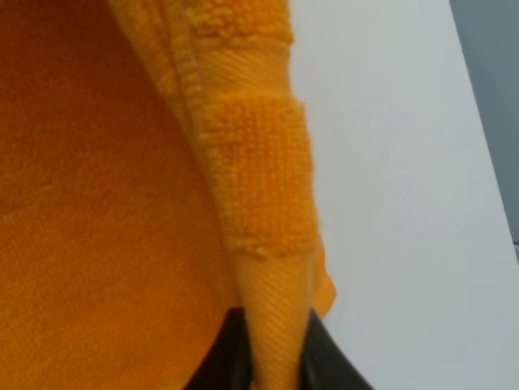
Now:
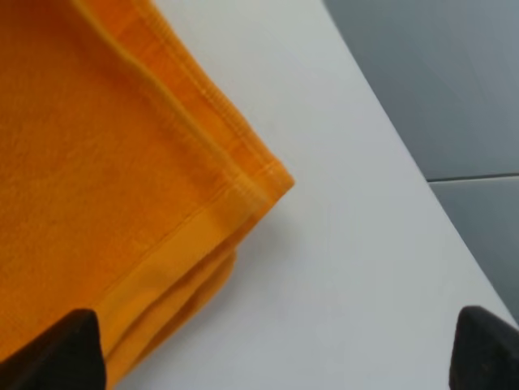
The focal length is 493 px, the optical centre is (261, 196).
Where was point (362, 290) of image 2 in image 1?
[420, 332]
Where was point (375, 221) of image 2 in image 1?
[452, 263]
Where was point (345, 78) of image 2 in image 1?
[468, 105]
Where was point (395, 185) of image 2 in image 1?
[482, 230]
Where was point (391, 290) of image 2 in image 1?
[446, 338]
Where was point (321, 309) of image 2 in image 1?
[377, 343]
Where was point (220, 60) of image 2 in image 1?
[354, 53]
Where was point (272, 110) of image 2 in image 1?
[388, 120]
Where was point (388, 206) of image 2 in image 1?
[469, 251]
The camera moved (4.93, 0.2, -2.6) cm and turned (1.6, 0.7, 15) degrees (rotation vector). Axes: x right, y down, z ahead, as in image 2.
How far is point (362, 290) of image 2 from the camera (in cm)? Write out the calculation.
In image 1: (420, 332)
Lens distortion: small
With the camera's turn undone = (420, 332) rotated by (-1.6, -0.7, -15) degrees = (446, 301)
Parallax in x = 446 − 362 = 84 px
Pixels from centre = 446 − 261 = 185 px
Depth = (focal length × move right − pixels from centre × move ahead) / parallax = (493 × 4.93 − 185 × (-2.6)) / 84 = (2430.49 − (-481)) / 84 = 2911.49 / 84 = 34.7 cm
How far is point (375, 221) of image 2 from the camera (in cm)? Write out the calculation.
In image 1: (452, 263)
Lens distortion: small
With the camera's turn undone = (452, 263) rotated by (-1.6, -0.7, -15) degrees = (458, 226)
Parallax in x = 458 − 375 = 83 px
Pixels from centre = 458 − 261 = 197 px
Depth = (focal length × move right − pixels from centre × move ahead) / parallax = (493 × 4.93 − 197 × (-2.6)) / 83 = (2430.49 − (-512.2)) / 83 = 2942.69 / 83 = 35.5 cm
